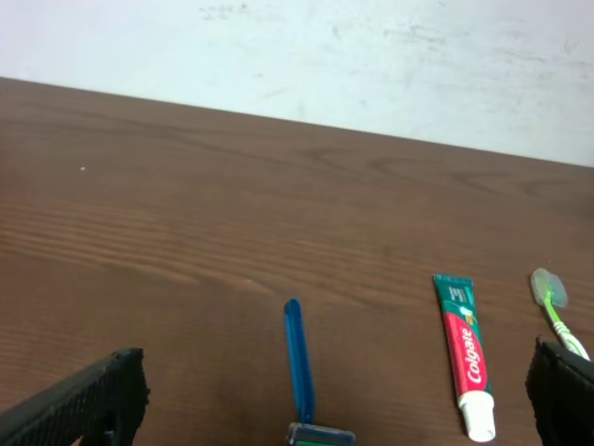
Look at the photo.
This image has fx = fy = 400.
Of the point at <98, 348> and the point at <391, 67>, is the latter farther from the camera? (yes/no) yes
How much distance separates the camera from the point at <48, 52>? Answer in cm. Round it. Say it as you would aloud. fifty-nine centimetres
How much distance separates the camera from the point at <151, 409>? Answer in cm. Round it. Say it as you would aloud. twenty-four centimetres
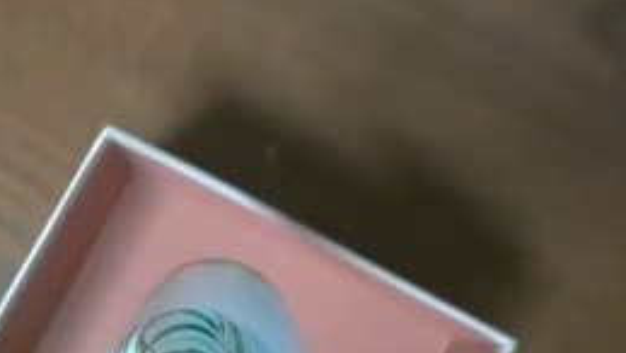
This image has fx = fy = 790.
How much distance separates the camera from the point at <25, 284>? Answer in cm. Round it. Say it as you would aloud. thirty-two centimetres
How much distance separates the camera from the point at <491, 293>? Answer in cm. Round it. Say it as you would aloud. forty-two centimetres
